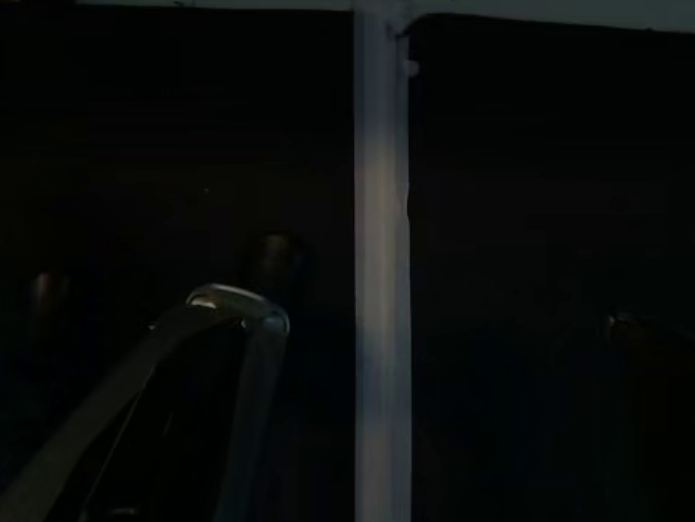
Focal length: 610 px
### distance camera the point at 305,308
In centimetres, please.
68.0

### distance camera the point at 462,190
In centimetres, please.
66.6

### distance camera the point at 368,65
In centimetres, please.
65.6

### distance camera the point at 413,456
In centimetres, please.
69.5

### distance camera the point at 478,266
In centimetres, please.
67.3

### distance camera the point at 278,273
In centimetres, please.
62.0

